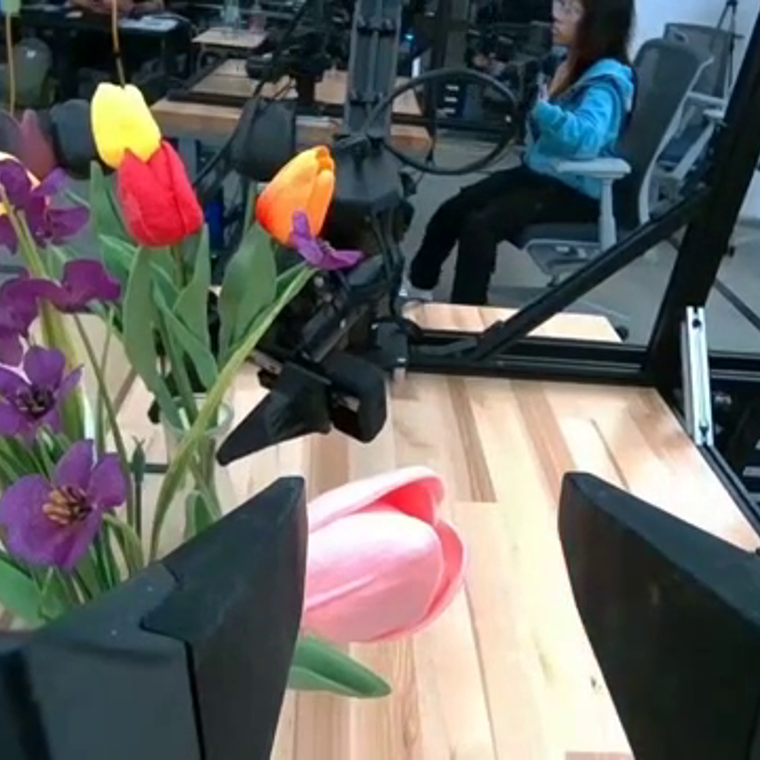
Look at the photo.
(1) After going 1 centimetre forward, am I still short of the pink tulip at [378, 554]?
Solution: Yep.
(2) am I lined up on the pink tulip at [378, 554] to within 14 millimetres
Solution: Nope.
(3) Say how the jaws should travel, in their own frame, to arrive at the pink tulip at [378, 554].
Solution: Left 10 millimetres, then down 25 millimetres, then forward 25 millimetres.
